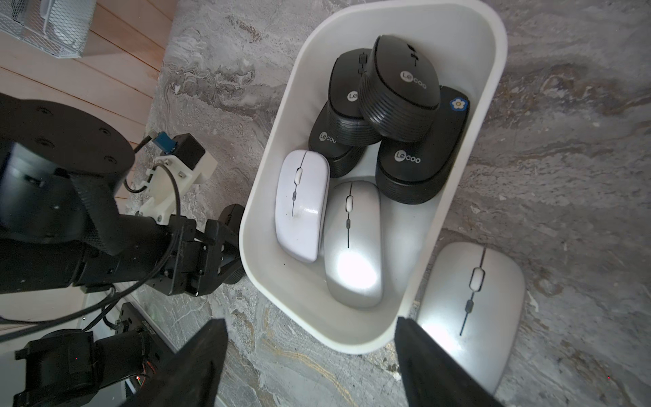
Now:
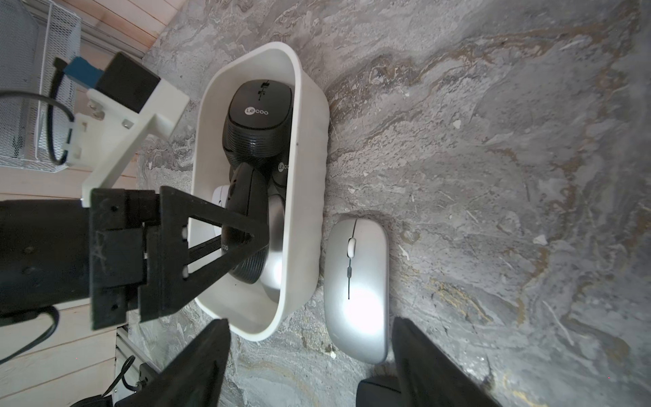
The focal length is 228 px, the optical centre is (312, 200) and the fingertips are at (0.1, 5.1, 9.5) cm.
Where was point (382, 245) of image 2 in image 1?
[520, 289]
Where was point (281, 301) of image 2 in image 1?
[385, 325]
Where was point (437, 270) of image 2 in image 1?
[575, 335]
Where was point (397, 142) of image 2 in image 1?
[563, 176]
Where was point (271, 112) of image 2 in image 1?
[428, 88]
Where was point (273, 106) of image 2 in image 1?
[429, 80]
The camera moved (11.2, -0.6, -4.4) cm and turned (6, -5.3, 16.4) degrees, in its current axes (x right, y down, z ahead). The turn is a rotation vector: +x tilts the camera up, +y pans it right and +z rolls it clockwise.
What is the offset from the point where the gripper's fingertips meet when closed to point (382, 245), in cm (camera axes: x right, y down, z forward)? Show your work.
In image 1: (520, 289)
Lens distortion: small
With the camera's turn undone = (520, 289) rotated by (-6, 5.3, -16.4) degrees = (595, 252)
Shift in x = 595 − 382 = 213 px
Pixels from centre = 595 − 312 = 283 px
Depth = (focal length × move right − pixels from centre × move ahead) ÷ shift = (228 × 11.2 − 283 × (-4.4)) ÷ 213 = (2553.6 − (-1245.2)) ÷ 213 = 3798.8 ÷ 213 = 17.8 cm
Right of the camera ≈ 5.5 cm
Down from the camera ≈ 3.2 cm
Offset = (right, down, depth) − fingertips = (5.5, 3.2, 17.8) − (0.1, 5.1, 9.5) = (5.4, -1.9, 8.3) cm
Would the fingertips close on that exact spot? no
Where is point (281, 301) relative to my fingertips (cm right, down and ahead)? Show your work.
In image 1: (385, 325)
Lens distortion: small
With the camera's turn undone = (385, 325) rotated by (-6, 5.3, -16.4) degrees = (454, 332)
Shift in x = 454 − 281 = 173 px
Pixels from centre = 454 − 312 = 142 px
Depth = (focal length × move right − pixels from centre × move ahead) ÷ shift = (228 × 11.2 − 142 × (-4.4)) ÷ 173 = (2553.6 − (-624.8)) ÷ 173 = 3178.4 ÷ 173 = 18.4 cm
Right of the camera ≈ -2.5 cm
Down from the camera ≈ 7.6 cm
Offset = (right, down, depth) − fingertips = (-2.5, 7.6, 18.4) − (0.1, 5.1, 9.5) = (-2.6, 2.5, 8.9) cm
Would the fingertips close on that exact spot? no
